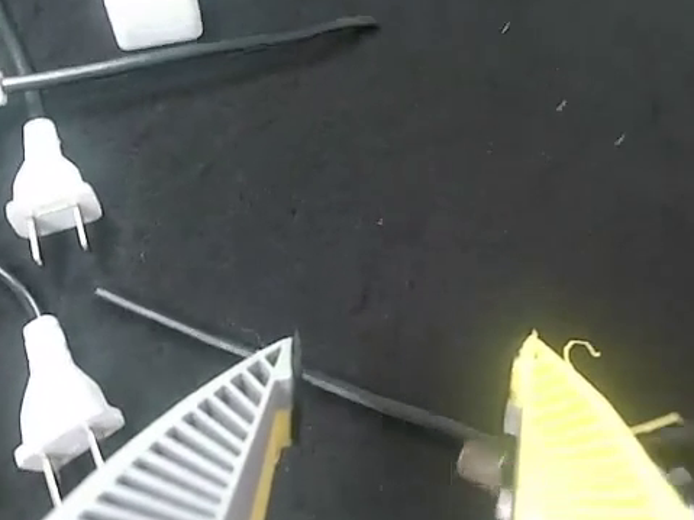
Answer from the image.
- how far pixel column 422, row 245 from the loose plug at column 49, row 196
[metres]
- Somewhere around 0.112 m.
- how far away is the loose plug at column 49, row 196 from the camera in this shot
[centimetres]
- The loose plug at column 49, row 196 sits about 19.4 cm away.
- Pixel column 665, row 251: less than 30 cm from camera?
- yep
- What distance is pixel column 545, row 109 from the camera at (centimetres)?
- 23.4 cm.
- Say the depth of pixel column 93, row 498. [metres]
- Around 0.083 m.
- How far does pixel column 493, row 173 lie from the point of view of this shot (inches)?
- Roughly 8.7 in from the viewpoint.
